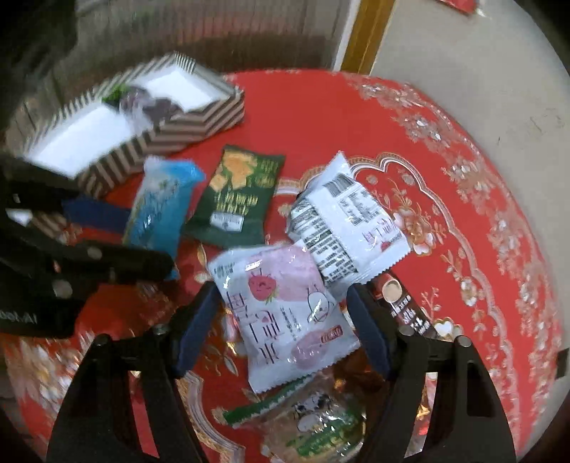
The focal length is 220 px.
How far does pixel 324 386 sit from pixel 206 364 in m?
0.066

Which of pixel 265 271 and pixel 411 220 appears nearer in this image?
pixel 265 271

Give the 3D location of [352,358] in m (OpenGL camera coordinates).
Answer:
(0.039, -0.069, -0.102)

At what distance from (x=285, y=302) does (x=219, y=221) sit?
0.065m

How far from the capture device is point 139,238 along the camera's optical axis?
0.107m

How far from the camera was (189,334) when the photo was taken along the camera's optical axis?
7.2 cm

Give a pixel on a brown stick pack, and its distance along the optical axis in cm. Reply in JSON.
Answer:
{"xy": [403, 303], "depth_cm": 12.4}

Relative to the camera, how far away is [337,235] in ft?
0.393

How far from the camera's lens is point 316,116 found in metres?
0.222

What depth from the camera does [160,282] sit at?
12.1cm

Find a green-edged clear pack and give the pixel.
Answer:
(302, 423)

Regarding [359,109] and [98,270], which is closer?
[98,270]

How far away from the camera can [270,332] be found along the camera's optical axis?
9.9cm

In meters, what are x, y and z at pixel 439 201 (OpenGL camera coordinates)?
(0.166, 0.034, -0.188)

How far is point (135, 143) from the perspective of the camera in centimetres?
13.3

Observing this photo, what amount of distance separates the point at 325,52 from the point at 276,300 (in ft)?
2.141

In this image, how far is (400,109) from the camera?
27.9 centimetres

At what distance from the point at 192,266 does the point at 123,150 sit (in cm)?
10.8

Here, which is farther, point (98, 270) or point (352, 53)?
point (352, 53)
